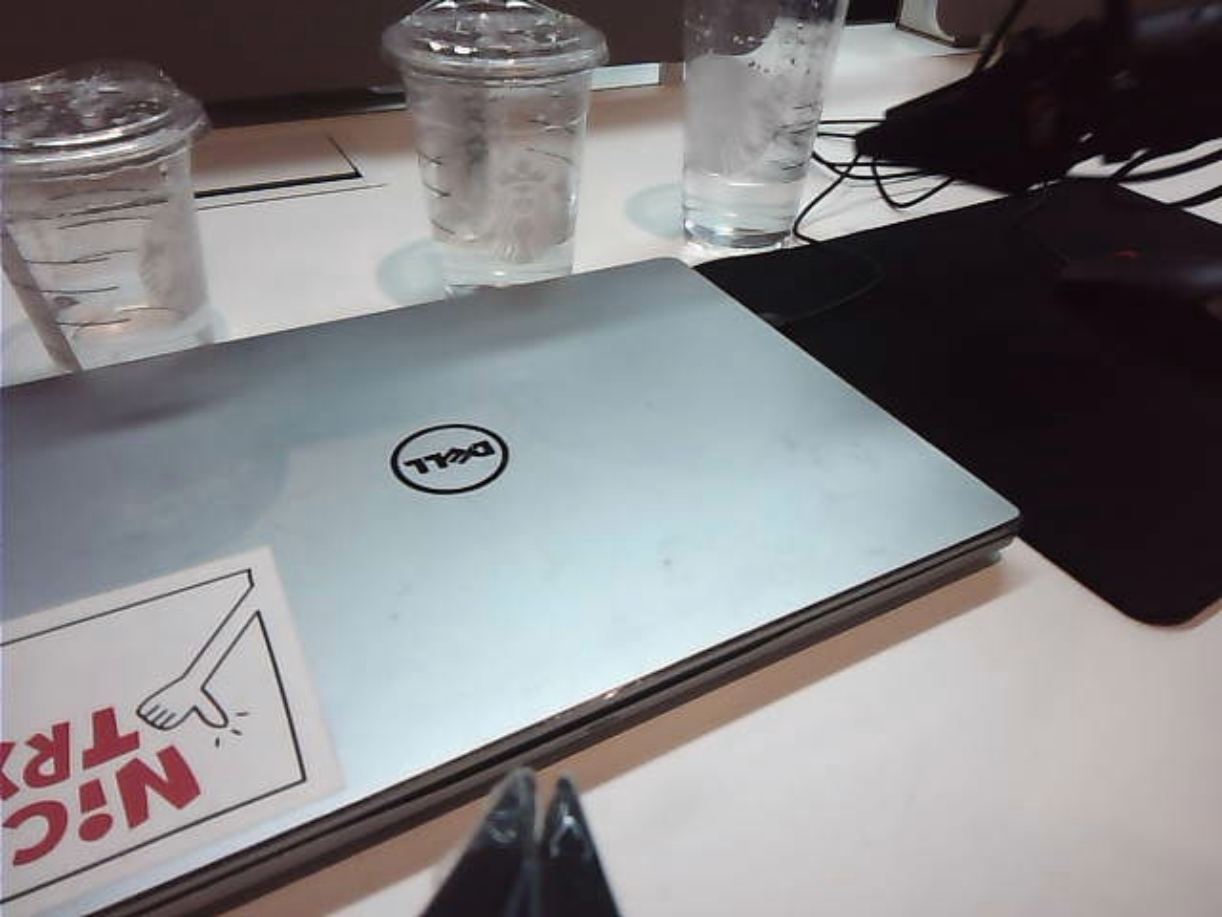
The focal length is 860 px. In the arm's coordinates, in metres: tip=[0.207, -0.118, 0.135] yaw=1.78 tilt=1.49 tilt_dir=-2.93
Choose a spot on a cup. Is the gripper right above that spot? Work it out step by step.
Cup: at (493, 71)
Where the gripper would land: below the image
Offset right in the image ≈ -0.050 m
Offset up in the image ≈ 0.319 m
Image right, in the arm's axes = (cos(yaw), sin(yaw)) = (cos(1.78), sin(1.78)) = (-0.208, 0.978)
Image up, in the arm's axes = (-sin(yaw), cos(yaw)) = (-0.978, -0.208)
Move = offset right × image right + offset up × image up = -0.050 × (-0.208, 0.978) + 0.319 × (-0.978, -0.208) = (-0.302, -0.115) m
Target = tip + move = (0.207, -0.118) + (-0.302, -0.115) = (-0.095, -0.233) m
Length of the move = √((-0.302)² + (-0.115)²) = 0.323 m
Lined up (within 0.02 m)? 0.323 ≥ 0.02, so no
